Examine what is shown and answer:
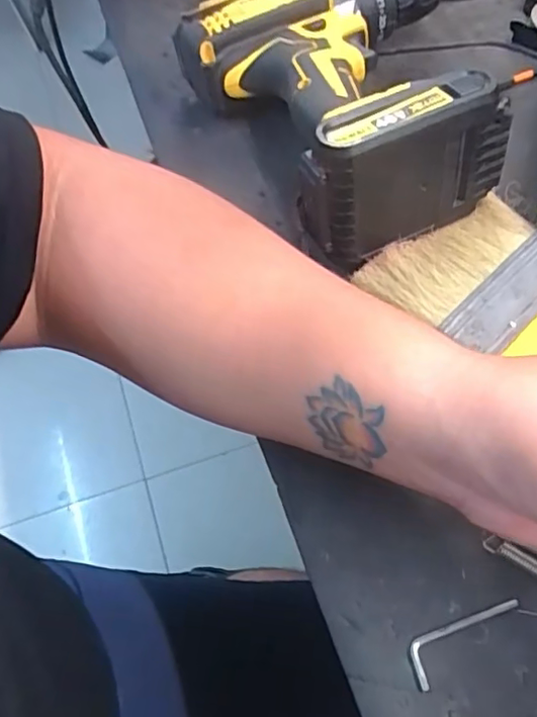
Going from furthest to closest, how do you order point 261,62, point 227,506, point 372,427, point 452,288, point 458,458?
point 227,506 > point 261,62 > point 452,288 > point 372,427 > point 458,458

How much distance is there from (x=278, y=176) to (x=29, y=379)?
0.929m

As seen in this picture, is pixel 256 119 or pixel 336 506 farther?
pixel 256 119

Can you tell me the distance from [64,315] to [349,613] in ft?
0.644

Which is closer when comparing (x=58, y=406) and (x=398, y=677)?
(x=398, y=677)

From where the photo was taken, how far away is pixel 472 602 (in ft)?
0.792

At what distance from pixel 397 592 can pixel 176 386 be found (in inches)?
5.53

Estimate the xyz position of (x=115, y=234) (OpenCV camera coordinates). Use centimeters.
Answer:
(-6.6, -5.4, 28.1)

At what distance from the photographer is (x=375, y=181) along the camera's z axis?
0.290m

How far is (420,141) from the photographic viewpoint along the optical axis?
286mm

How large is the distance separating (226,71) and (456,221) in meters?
0.172

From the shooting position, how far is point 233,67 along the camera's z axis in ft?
1.250

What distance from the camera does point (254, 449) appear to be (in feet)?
3.604

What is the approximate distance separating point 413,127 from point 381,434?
6.13 inches

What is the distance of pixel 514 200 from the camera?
1.139 feet

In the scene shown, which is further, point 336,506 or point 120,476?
point 120,476

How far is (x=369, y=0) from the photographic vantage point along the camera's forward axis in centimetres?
40.6

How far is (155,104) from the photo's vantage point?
1.433 feet

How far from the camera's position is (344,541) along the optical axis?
0.869 ft

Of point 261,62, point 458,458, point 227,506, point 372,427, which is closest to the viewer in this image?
point 458,458

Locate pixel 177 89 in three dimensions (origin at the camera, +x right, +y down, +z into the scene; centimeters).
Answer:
(-6.0, -18.8, 44.8)

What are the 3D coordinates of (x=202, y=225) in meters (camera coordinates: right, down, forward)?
(-0.027, -0.058, 0.273)

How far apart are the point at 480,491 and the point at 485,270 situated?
0.158 m
